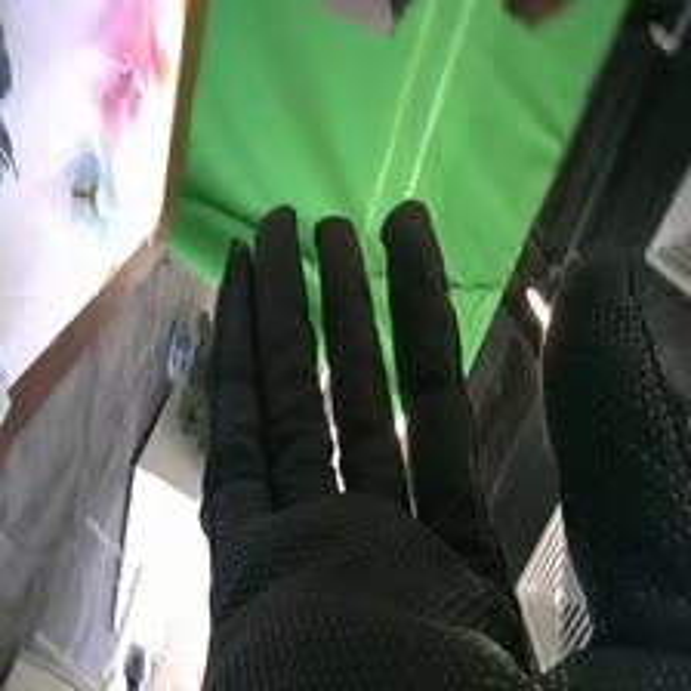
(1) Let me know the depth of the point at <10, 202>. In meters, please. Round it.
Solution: about 0.20 m
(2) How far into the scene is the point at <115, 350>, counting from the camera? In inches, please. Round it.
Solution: about 87 in
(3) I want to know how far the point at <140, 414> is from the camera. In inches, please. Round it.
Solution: about 113 in
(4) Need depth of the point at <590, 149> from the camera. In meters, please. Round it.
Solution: about 2.03 m
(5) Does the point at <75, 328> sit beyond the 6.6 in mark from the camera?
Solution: yes
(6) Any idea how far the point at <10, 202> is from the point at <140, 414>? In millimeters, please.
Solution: about 3109 mm
